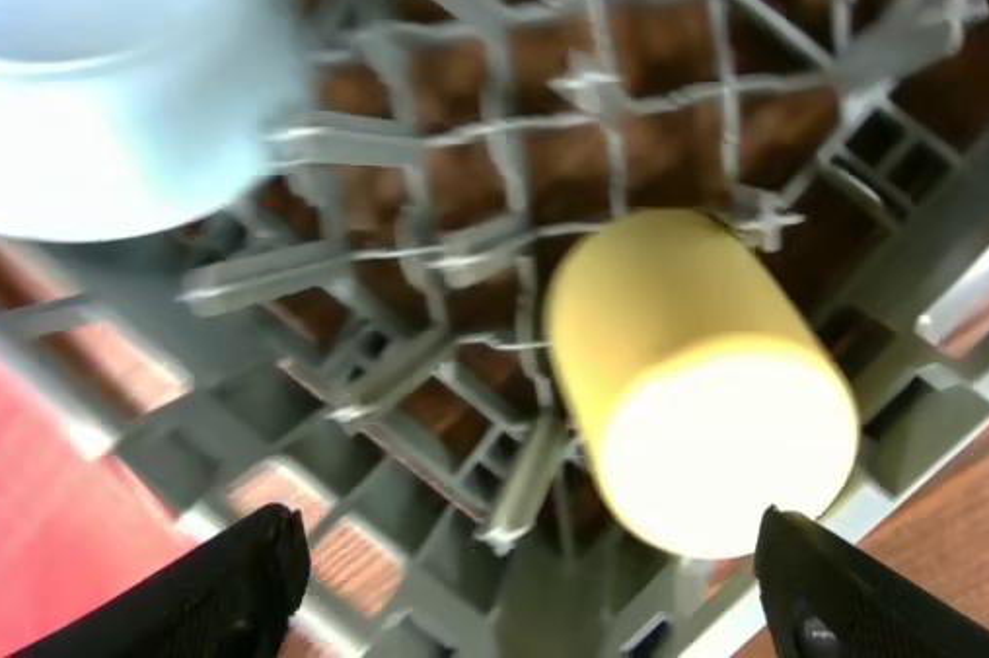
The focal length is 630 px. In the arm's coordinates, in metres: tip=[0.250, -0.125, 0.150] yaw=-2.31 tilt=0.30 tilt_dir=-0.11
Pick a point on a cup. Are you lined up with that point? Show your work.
Cup: at (703, 386)
Going straight down, the gripper lands at: (573, 414)
Offset right in the picture ~ 0.027 m
Offset up in the picture ~ 0.011 m
Picture right, in the arm's axes = (cos(yaw), sin(yaw)) = (cos(-2.31), sin(-2.31)) = (-0.674, -0.739)
Picture up, in the arm's axes = (-sin(yaw), cos(yaw)) = (0.739, -0.674)
Move = offset right * picture right + offset up * picture up = 0.027 * (-0.674, -0.739) + 0.011 * (0.739, -0.674) = (-0.010, -0.027) m
Target = tip + move = (0.250, -0.125) + (-0.010, -0.027) = (0.240, -0.152) m
Length of the move = sqrt((-0.010)**2 + (-0.027)**2) = 0.029 m
Lined up (within 0.02 m)? 0.029 >= 0.02, so no
